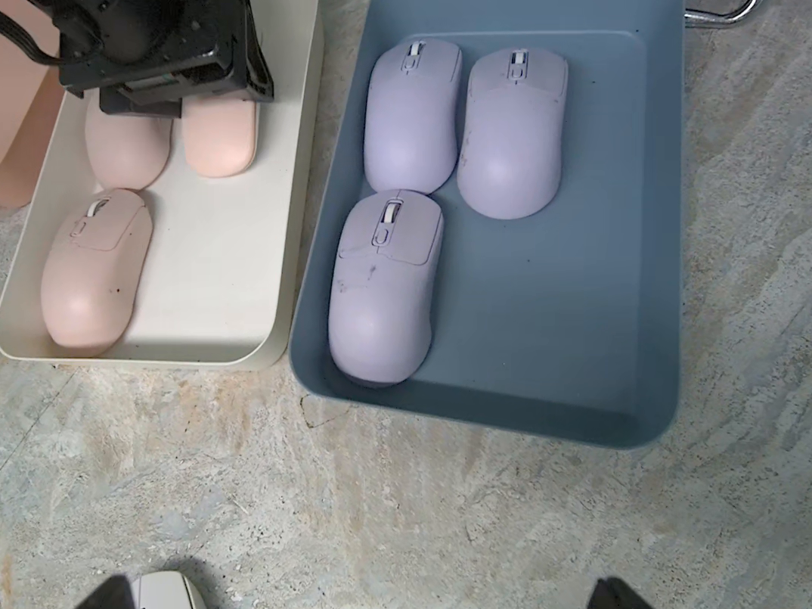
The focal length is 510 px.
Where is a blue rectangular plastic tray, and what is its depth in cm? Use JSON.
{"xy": [556, 296], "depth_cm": 29.1}
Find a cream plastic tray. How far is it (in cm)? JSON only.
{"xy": [218, 281], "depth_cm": 34.3}
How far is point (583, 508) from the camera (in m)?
0.255
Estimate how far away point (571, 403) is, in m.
0.272
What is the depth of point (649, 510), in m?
0.250
